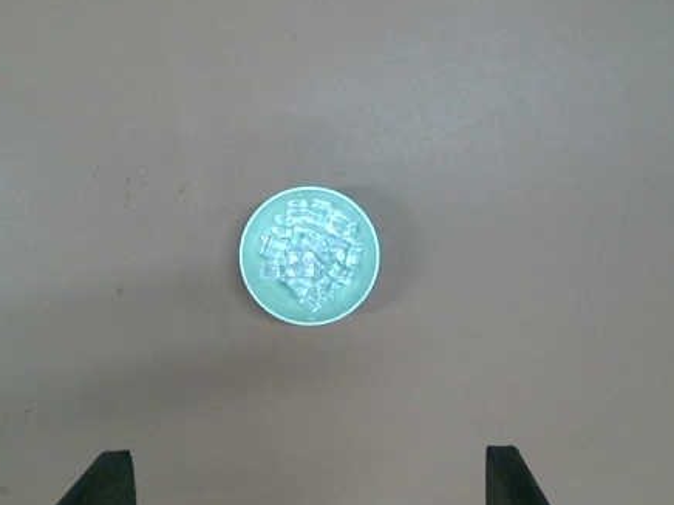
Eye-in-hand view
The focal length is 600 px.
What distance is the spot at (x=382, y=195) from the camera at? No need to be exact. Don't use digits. sixty-two centimetres
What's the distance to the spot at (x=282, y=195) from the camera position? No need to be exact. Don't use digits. fifty-eight centimetres
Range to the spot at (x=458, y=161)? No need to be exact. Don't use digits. sixty-two centimetres
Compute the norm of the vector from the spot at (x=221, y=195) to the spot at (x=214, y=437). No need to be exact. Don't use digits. twenty-six centimetres
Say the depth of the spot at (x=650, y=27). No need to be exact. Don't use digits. sixty centimetres
